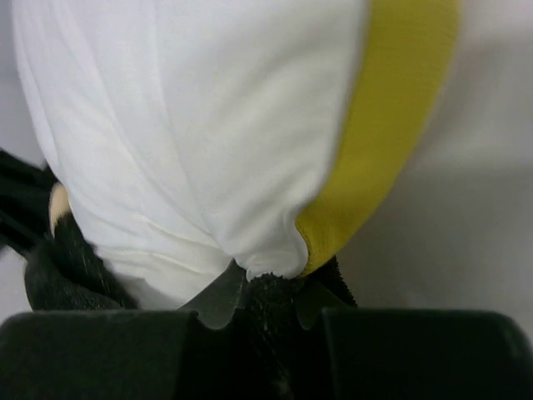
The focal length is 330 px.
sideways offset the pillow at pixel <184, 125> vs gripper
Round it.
Left by 0.03 m

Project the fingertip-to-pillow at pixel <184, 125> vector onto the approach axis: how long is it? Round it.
Around 0.03 m

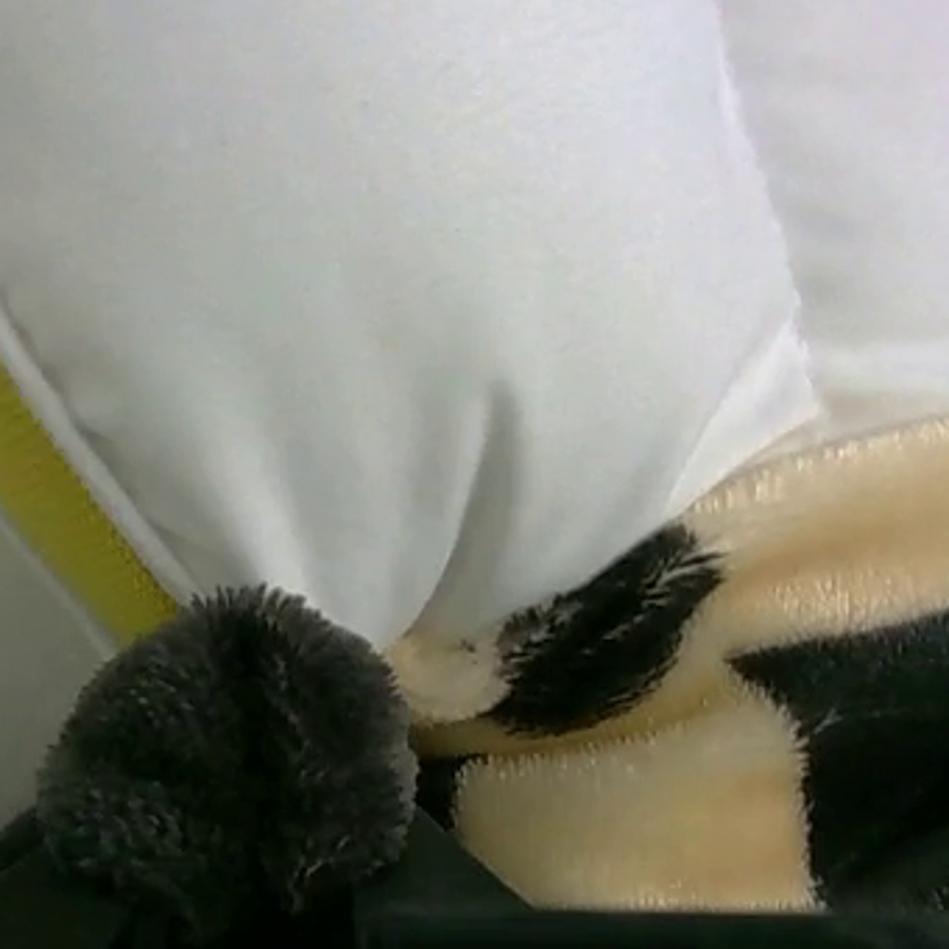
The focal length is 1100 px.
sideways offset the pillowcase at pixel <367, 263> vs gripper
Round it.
Right by 0.01 m

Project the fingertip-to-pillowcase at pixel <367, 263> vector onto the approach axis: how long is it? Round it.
Around 0.03 m

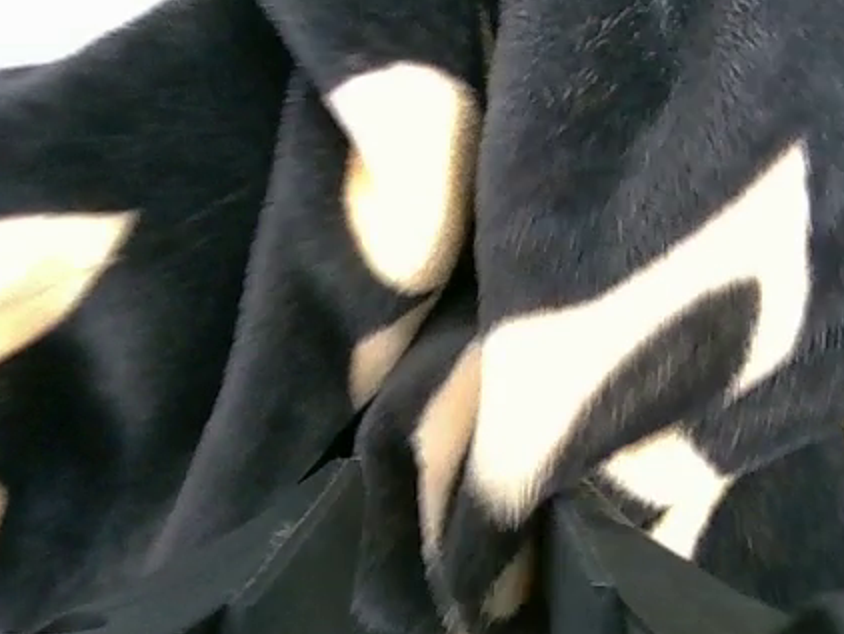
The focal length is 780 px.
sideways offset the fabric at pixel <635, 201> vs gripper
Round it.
Right by 0.03 m

